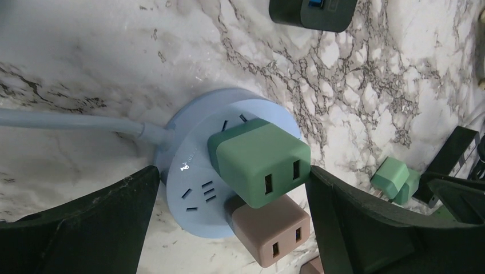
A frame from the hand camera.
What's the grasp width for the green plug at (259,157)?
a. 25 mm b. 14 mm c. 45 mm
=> c
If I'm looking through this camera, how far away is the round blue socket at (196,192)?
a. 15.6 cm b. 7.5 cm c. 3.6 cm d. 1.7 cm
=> a
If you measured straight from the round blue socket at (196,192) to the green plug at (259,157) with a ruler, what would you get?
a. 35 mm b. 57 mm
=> b
